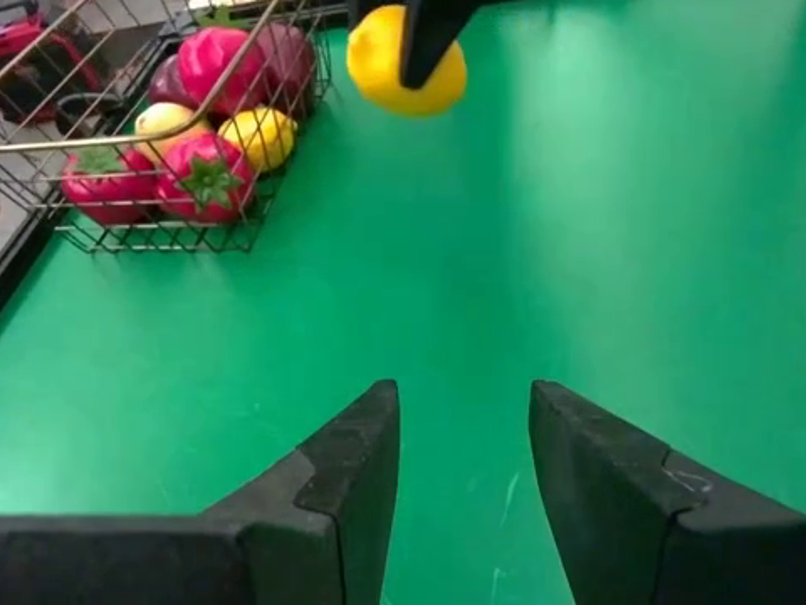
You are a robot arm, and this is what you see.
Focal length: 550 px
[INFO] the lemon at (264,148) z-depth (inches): 17
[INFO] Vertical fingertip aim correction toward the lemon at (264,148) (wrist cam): up
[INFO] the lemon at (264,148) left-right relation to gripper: left
